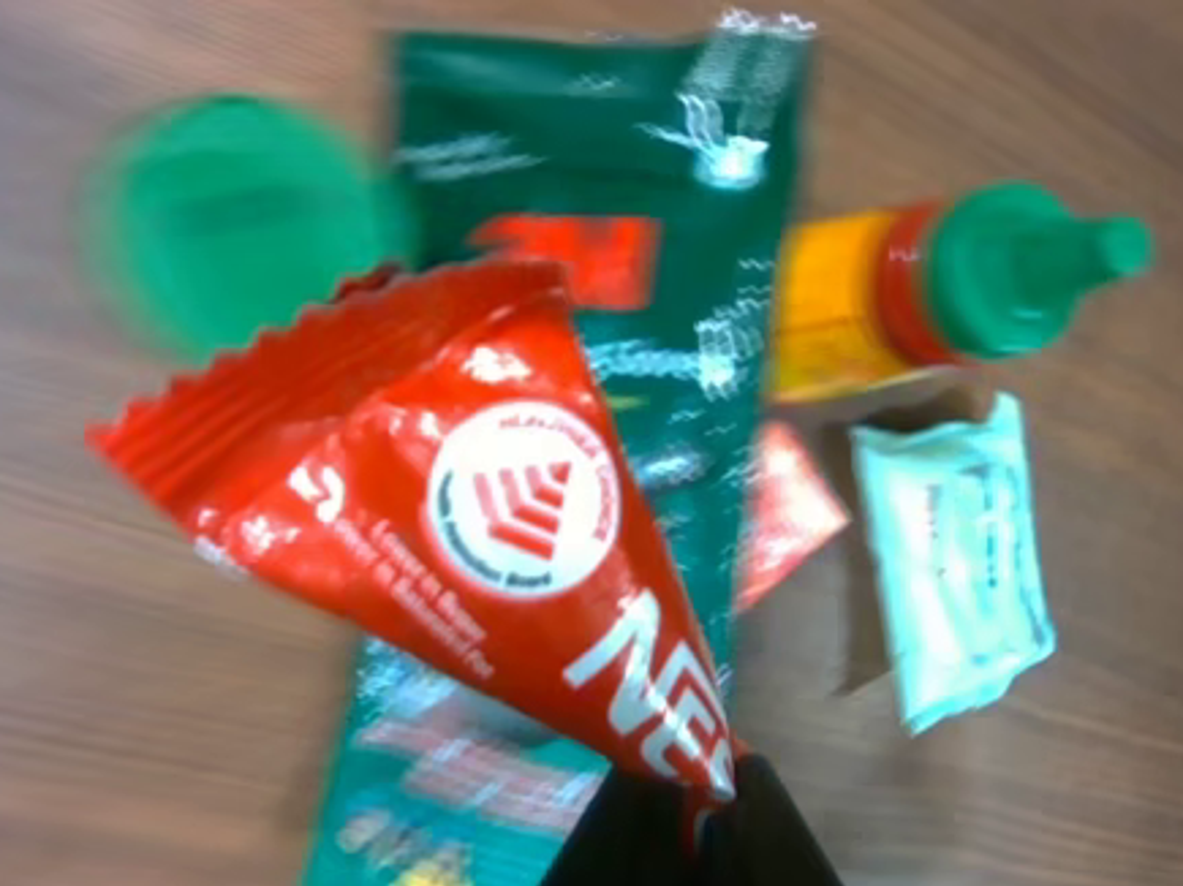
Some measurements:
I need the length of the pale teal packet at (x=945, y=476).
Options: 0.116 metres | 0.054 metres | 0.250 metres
0.116 metres
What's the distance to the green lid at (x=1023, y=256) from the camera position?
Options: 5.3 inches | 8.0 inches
8.0 inches
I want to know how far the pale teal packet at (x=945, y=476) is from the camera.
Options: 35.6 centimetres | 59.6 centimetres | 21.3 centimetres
35.6 centimetres
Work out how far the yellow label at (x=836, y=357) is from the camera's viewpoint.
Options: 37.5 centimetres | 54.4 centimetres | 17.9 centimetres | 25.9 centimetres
25.9 centimetres
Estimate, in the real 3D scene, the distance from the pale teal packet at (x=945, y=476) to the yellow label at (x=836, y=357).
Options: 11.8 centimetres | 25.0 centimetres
11.8 centimetres
